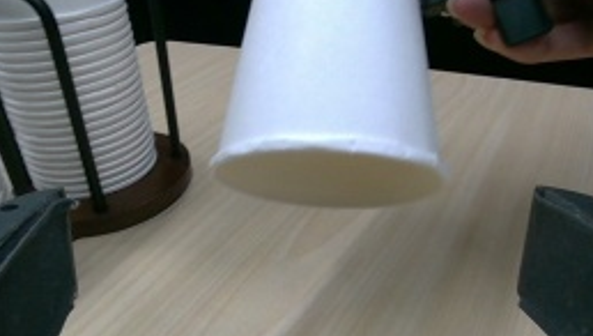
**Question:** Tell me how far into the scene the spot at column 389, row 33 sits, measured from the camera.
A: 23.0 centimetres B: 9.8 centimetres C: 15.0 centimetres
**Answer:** C: 15.0 centimetres

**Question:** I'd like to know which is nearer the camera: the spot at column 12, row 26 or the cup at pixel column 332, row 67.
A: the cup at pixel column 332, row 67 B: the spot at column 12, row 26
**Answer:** A: the cup at pixel column 332, row 67

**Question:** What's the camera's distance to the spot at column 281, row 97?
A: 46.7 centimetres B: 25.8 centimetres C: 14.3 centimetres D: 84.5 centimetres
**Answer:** C: 14.3 centimetres

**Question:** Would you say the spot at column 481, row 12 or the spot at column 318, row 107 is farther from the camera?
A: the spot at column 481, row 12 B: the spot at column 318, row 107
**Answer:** A: the spot at column 481, row 12

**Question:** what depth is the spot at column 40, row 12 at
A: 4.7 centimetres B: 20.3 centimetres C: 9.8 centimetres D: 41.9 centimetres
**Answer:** B: 20.3 centimetres

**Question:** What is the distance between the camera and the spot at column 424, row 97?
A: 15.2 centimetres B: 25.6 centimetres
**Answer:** A: 15.2 centimetres

